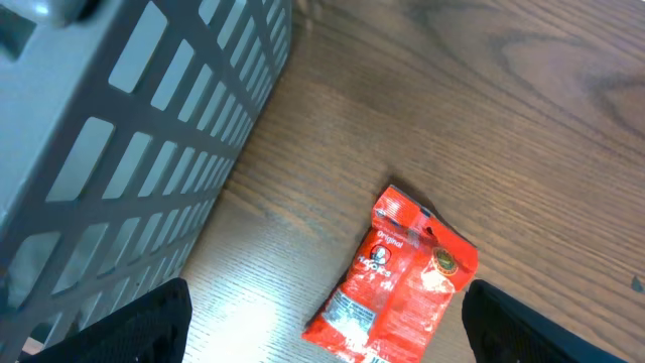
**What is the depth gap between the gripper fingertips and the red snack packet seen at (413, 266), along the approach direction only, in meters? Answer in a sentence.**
To be level with the red snack packet seen at (413, 266), the gripper must still advance 0.156 meters.

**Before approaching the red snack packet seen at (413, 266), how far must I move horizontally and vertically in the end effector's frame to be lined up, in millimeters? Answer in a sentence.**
To center the red snack packet seen at (413, 266) on the tool axis, the gripper moves 79 millimeters right and 122 millimeters down.

